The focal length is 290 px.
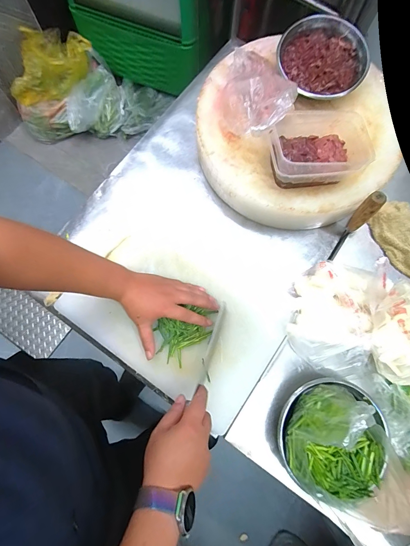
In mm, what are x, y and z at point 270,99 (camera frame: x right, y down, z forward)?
(119, -314, 524)

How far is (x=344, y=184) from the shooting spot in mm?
553

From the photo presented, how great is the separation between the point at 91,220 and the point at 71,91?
114.9cm

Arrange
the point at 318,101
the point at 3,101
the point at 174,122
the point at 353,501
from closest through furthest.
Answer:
the point at 353,501, the point at 318,101, the point at 174,122, the point at 3,101

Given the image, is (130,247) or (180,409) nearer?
(180,409)

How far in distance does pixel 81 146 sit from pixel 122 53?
47.5 cm

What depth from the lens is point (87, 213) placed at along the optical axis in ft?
2.018

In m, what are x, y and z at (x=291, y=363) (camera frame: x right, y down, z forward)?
(0.161, 0.169, 0.540)

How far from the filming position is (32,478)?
0.880ft

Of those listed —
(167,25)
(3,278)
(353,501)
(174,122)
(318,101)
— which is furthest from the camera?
(167,25)

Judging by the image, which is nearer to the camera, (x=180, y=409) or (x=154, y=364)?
(x=180, y=409)

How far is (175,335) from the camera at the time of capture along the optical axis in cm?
53.8

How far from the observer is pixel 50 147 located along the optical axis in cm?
151.2

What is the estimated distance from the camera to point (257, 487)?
1.148 meters

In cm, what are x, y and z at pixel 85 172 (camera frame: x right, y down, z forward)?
(-61.2, -51.5, 148.7)

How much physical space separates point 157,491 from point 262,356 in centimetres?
27.1

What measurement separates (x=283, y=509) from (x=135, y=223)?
123.2cm

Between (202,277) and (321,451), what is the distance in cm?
35.0

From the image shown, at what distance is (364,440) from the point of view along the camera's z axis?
0.457m

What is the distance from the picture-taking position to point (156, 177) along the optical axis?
0.643 metres

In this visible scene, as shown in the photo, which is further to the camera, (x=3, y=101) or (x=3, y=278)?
(x=3, y=101)

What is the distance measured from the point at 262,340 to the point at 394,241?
1.053 feet

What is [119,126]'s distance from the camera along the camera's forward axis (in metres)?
1.462
